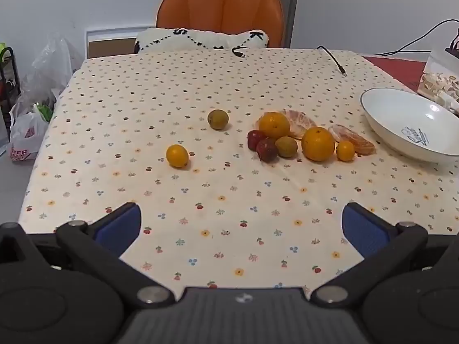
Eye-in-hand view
**Question:** Please report the distance between the lens and the small orange located at (318, 142). In mm, please. Reply in plain English.
**Answer:** I'd say 359 mm.

**Question:** width of the small orange located at (318, 142) in mm? Reply in plain English.
**Answer:** 41 mm

**Question:** Say the depth of the brownish fruit located at (254, 137). In mm, please. Reply in plain English.
**Answer:** Maybe 373 mm.

